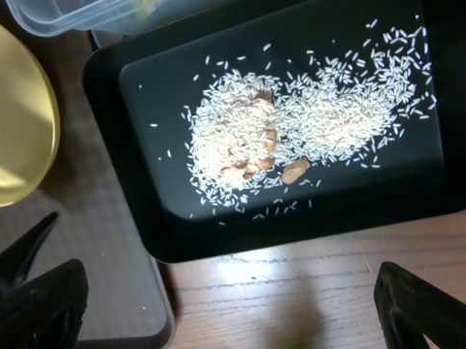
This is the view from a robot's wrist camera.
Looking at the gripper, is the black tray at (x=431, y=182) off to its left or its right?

right

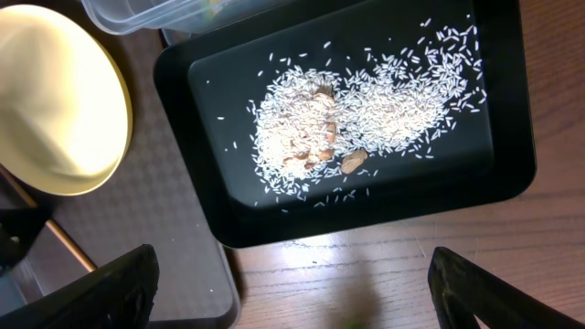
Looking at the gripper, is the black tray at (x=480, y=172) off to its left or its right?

right

